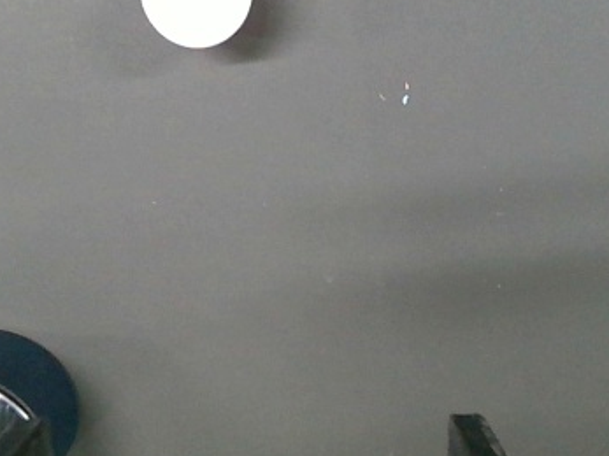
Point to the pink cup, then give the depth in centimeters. The camera can't see the pink cup from here.
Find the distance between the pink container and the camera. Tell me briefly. This image doesn't seem to have a pink container in it.
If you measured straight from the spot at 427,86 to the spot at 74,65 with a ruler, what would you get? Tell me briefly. Approximately 28.6cm.
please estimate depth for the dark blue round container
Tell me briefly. I'd say 58.5cm.
